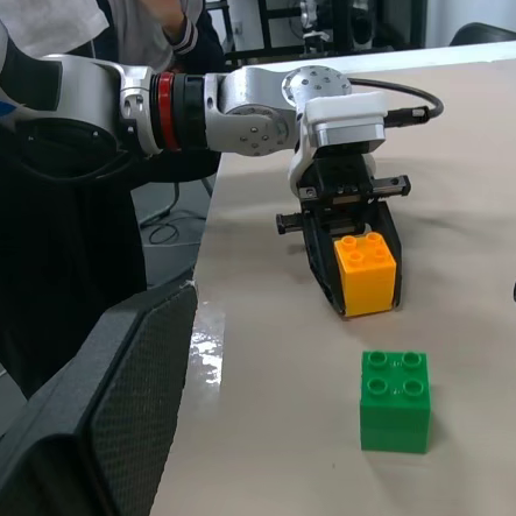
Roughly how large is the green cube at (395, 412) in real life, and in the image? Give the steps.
Physical size ≈ 4.6 cm
Edge pixels: (394, 451), (397, 352)
Size in pixels = sqrt((397 - 394)^2 + (451 - 352)^2) = 99 px
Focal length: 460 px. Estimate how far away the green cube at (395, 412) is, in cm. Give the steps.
Depth = focal length * physical size / size in pixels = 460 * 4.6 / 99 = 21.4 cm
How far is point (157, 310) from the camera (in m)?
0.078
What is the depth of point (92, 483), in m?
0.059
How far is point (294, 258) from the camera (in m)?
0.348
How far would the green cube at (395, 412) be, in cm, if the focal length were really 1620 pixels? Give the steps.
Depth = focal length * physical size / size in pixels = 1620 * 4.6 / 99 = 75.3 cm
